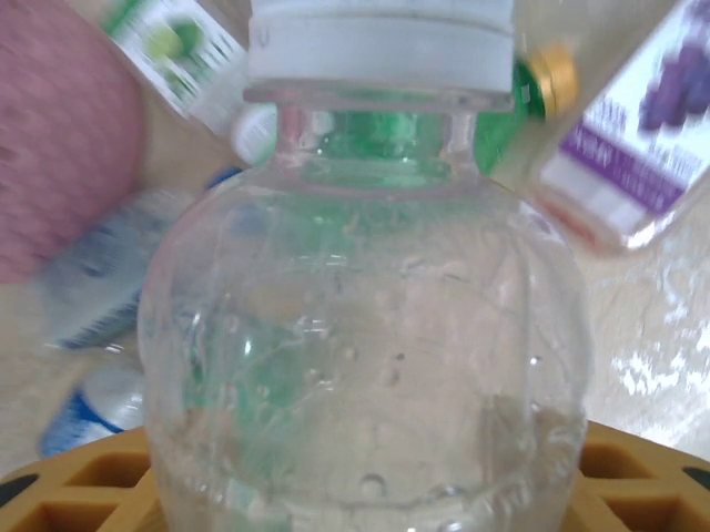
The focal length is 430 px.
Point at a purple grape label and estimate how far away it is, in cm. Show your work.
Position in the image: (619, 166)
Opposite edges: (571, 133), (673, 203)
Apparent size = √((673 - 571)² + (203 - 133)²) = 124 px
Physical size ≈ 5.1 cm
Depth = focal length × physical size / apparent size = 430 × 5.1 / 124 = 17.7 cm
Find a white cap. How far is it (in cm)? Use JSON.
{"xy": [255, 126], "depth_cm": 23.3}
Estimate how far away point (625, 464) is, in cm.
6.7
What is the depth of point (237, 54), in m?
0.240
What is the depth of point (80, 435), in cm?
22.5
